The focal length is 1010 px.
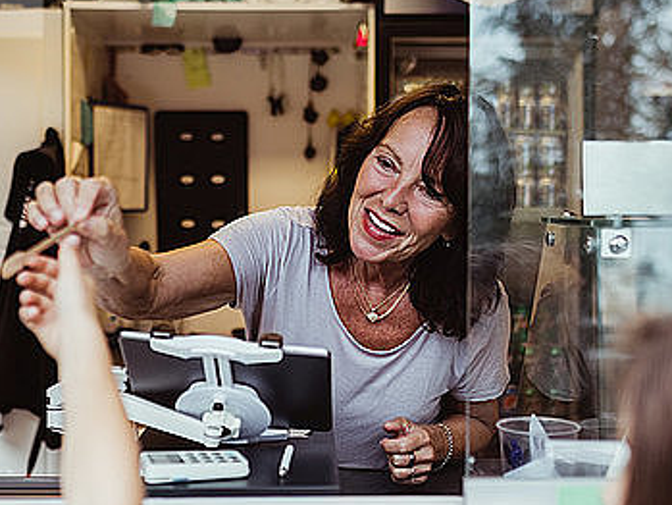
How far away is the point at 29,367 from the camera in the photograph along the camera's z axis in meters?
3.30

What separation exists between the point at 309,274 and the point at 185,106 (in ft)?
8.20

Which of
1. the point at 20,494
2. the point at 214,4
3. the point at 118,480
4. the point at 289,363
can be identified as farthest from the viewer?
the point at 214,4

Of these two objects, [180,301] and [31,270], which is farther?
[180,301]

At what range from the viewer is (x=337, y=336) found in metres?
1.89

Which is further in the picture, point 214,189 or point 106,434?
point 214,189

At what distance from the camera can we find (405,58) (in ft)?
11.7

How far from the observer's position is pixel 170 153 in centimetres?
423

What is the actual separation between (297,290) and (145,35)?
246 cm

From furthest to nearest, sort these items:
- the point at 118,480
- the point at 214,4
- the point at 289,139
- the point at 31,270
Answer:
the point at 289,139
the point at 214,4
the point at 31,270
the point at 118,480

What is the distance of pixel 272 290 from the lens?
1.94m

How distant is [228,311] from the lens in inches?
165

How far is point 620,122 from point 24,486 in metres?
0.92

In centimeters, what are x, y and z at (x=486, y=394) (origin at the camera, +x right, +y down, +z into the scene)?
(22, 20, 145)

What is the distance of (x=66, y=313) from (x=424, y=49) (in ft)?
9.29

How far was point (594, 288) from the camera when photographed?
1.36 metres

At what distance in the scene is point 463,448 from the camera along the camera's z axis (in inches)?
71.2

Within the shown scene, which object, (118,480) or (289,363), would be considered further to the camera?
(289,363)

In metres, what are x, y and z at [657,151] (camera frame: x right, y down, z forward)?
(0.42, -0.13, 1.31)

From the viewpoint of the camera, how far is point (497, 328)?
141 centimetres

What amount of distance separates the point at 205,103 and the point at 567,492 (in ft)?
10.9

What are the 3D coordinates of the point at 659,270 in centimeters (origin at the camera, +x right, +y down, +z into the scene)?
(42, 2, 131)

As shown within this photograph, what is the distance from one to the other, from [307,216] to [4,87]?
188 cm
